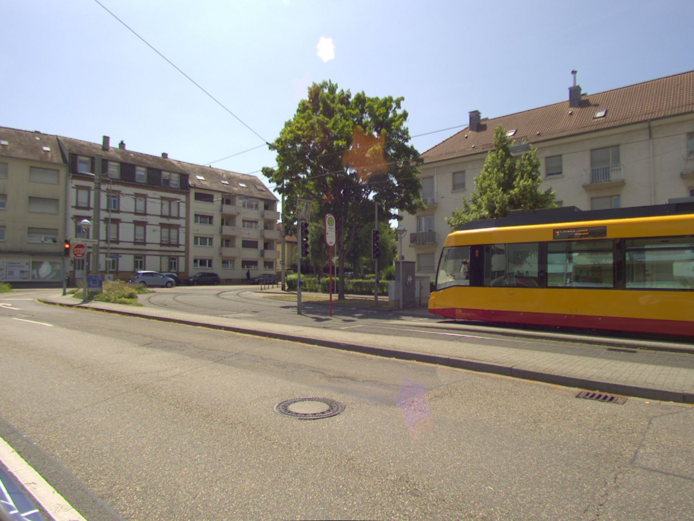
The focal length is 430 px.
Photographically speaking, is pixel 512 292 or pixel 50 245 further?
pixel 50 245

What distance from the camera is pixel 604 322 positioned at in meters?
10.9

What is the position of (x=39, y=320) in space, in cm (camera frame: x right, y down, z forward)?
(-941, 177, 1305)

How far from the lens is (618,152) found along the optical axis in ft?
84.5

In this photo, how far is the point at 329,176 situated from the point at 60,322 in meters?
14.8

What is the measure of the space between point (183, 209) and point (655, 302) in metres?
51.6

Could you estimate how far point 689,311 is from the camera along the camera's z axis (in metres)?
9.89

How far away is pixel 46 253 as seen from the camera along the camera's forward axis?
42.8 meters

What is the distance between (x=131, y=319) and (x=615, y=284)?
13.8 meters

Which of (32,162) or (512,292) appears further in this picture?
(32,162)

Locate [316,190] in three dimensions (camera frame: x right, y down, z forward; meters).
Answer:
(-1.90, -4.21, 26.83)

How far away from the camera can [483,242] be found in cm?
1305

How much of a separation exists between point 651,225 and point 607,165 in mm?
17774

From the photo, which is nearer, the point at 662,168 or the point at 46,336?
the point at 46,336

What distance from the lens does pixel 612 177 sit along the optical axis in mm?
25697

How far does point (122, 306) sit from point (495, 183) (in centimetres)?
1607

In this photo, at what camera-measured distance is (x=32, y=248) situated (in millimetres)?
42136

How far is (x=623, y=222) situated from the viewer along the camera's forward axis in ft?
35.5

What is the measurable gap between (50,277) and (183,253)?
14.2 metres

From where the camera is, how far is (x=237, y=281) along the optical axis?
58.7 meters

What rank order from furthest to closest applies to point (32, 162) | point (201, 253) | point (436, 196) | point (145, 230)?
1. point (201, 253)
2. point (145, 230)
3. point (32, 162)
4. point (436, 196)

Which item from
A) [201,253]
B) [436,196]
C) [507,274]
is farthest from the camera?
[201,253]

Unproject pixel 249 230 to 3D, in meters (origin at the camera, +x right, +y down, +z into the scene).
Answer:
(-13.69, -4.03, 60.37)
